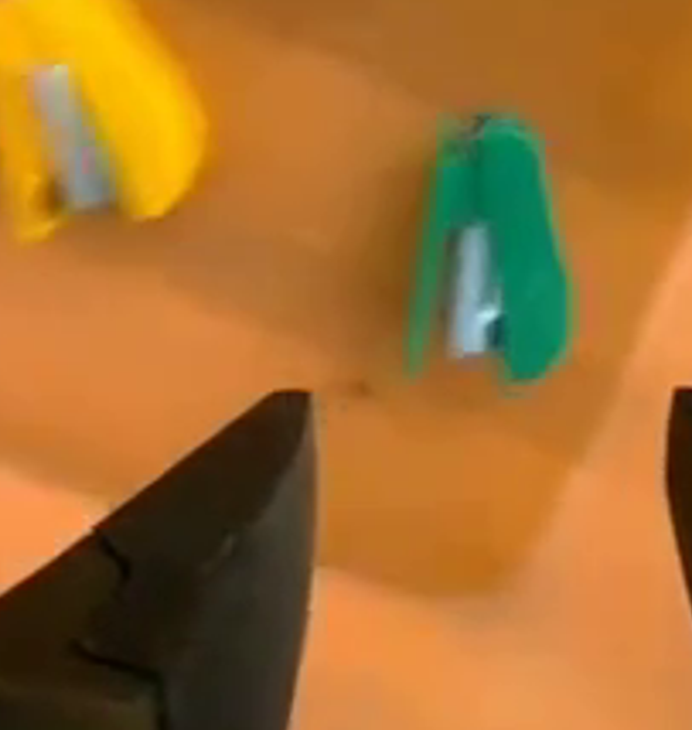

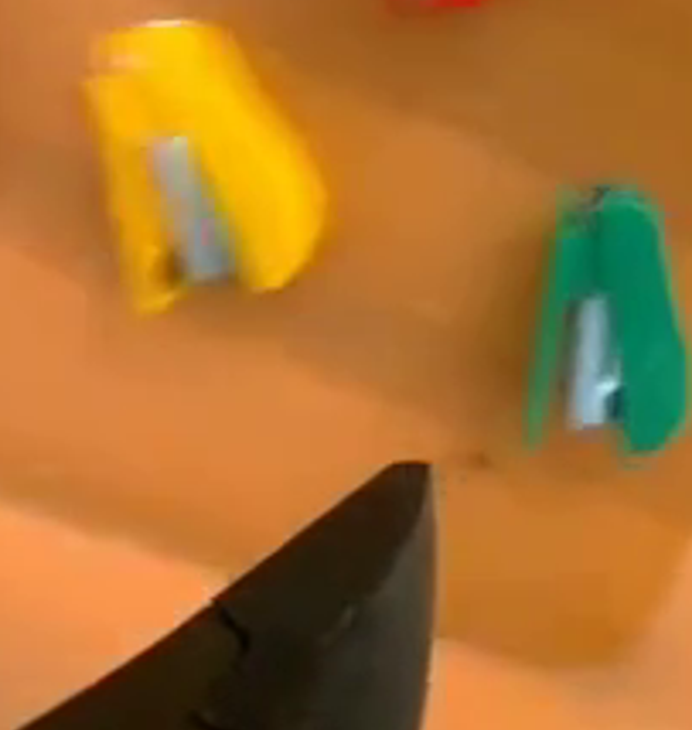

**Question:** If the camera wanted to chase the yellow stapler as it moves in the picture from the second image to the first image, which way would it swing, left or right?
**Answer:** left

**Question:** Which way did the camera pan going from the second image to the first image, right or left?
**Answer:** right

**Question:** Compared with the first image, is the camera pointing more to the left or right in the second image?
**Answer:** left

